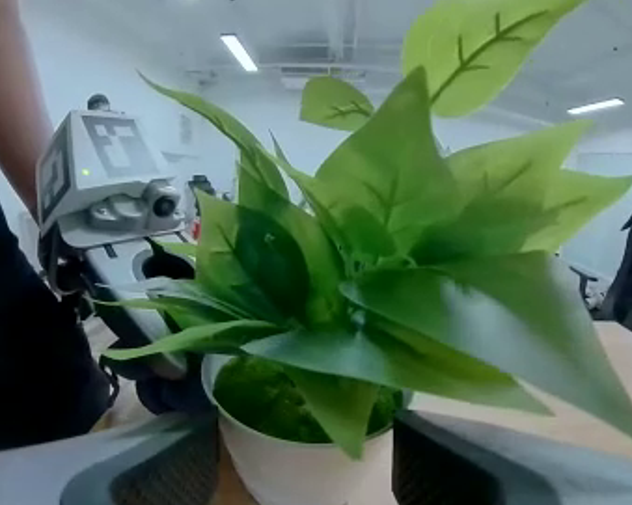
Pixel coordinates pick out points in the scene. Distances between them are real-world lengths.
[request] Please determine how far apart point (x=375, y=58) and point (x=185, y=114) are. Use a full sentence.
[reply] The direct distance between point (x=375, y=58) and point (x=185, y=114) works out to 11.8 ft.
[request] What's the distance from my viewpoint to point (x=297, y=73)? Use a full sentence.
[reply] Point (x=297, y=73) appears at a camera distance of 15.2 ft.
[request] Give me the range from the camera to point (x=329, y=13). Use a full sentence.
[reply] The photo places point (x=329, y=13) at a depth of 10.7 ft.
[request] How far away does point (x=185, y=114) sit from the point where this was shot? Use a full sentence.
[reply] Point (x=185, y=114) sits 15.7 ft from the camera.
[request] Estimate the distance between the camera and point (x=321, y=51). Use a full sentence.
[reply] The camera is separated from point (x=321, y=51) by 14.2 ft.
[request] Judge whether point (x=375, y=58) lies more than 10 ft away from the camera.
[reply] yes
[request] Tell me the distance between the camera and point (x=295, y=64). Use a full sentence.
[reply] The distance between the lens and point (x=295, y=64) is 14.1 ft.
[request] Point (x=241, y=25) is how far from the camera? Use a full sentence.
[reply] The depth of point (x=241, y=25) is 11.5 ft.
